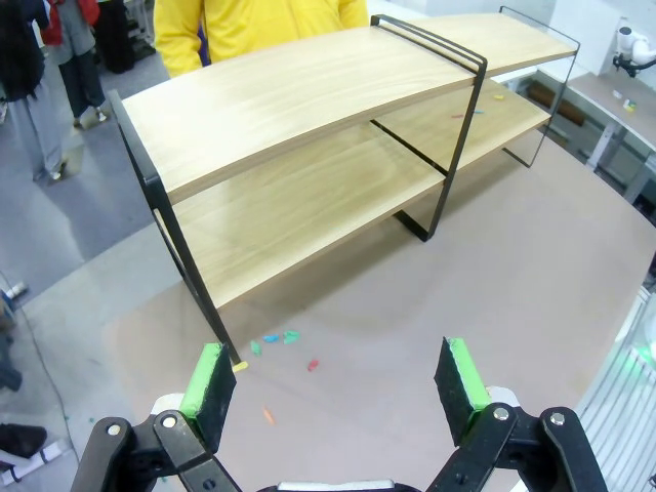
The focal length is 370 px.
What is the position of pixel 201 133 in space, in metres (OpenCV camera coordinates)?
(-0.116, -0.108, 0.317)

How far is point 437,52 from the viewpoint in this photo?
1.419 ft

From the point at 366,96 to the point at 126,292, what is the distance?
50.92 inches

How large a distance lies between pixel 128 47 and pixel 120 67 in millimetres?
180

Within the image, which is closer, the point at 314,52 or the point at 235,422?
the point at 314,52

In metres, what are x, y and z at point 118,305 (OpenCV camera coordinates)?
(-0.803, 0.209, 1.263)

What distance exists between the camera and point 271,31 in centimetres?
61.2

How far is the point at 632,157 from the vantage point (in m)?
2.166

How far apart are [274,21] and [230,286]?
507mm

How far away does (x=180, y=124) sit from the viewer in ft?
1.073

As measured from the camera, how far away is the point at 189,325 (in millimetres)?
566

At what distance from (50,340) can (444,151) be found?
150.0 cm

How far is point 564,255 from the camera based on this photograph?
2.189 feet

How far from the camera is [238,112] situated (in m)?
0.337

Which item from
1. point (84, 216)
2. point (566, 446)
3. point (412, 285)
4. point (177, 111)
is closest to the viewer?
point (566, 446)

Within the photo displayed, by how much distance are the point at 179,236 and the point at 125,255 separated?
52.18 inches

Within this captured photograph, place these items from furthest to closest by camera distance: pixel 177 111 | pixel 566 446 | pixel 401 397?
pixel 401 397 > pixel 177 111 > pixel 566 446

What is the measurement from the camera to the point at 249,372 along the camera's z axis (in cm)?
52.4

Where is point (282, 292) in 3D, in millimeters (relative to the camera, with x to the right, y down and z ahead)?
(-75, 68, 608)

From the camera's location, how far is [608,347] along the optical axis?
539 millimetres

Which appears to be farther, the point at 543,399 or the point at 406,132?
the point at 406,132

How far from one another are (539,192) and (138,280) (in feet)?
4.555

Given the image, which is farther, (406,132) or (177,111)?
(406,132)
